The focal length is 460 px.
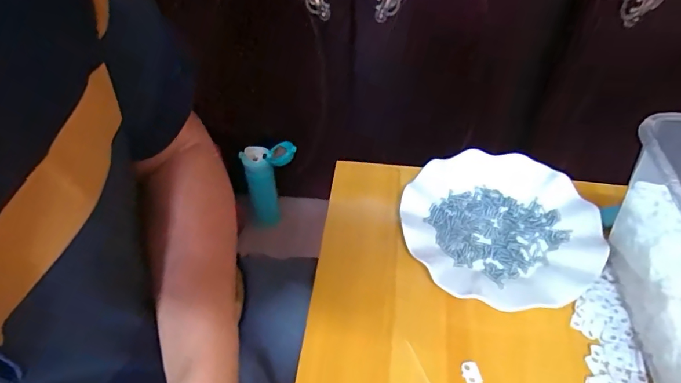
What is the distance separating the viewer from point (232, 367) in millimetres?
292

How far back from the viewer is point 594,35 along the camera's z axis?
77.7cm

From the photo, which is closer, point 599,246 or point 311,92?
point 599,246

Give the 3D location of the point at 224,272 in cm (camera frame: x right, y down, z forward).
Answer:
(-8.9, 6.1, 34.8)

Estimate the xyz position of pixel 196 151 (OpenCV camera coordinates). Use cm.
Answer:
(-12.3, -3.4, 39.0)

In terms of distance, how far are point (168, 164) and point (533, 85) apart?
0.685m

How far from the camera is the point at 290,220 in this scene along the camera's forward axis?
1095 millimetres

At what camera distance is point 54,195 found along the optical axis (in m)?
0.227

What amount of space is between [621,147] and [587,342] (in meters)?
0.651

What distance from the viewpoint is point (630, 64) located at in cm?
81.4

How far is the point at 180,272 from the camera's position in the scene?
33.8 centimetres

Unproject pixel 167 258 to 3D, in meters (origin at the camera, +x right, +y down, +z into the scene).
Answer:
(-0.131, 0.051, 0.343)

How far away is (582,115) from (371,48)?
416 mm

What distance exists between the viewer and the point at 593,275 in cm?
41.5

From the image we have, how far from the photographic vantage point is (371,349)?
0.395 m

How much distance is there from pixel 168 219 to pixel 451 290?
24.4cm

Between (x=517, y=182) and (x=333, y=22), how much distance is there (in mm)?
457

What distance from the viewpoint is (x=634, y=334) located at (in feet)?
1.286

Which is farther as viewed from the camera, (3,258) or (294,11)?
(294,11)

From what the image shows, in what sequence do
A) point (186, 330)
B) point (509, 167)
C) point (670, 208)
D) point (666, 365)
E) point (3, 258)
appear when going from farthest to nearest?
point (509, 167) → point (670, 208) → point (666, 365) → point (186, 330) → point (3, 258)

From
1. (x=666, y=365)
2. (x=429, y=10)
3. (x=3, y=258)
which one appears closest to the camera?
(x=3, y=258)

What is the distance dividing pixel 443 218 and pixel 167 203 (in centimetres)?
26.2

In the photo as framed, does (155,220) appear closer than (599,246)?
Yes
